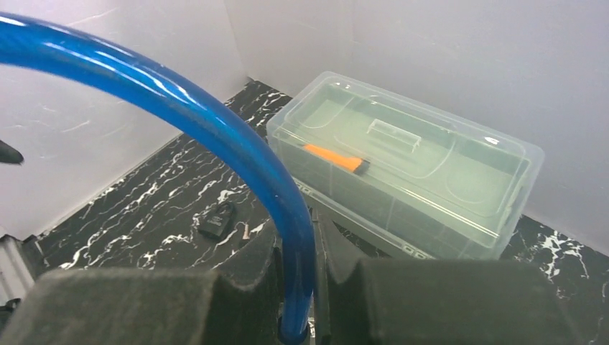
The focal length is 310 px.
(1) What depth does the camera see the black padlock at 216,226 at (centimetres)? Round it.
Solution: Approximately 64 centimetres.
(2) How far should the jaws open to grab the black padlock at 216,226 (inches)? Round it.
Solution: 2 inches, roughly.
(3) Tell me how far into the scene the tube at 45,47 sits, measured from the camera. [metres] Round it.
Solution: I'd estimate 0.07 metres.
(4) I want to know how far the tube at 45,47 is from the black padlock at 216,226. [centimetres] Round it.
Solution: The distance is about 60 centimetres.
